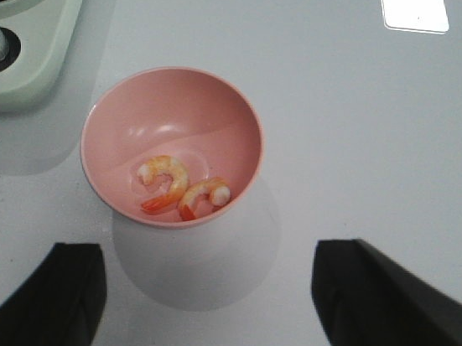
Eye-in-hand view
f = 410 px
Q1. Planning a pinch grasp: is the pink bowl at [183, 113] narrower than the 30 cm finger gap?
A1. Yes

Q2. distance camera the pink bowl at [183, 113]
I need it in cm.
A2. 35.5 cm

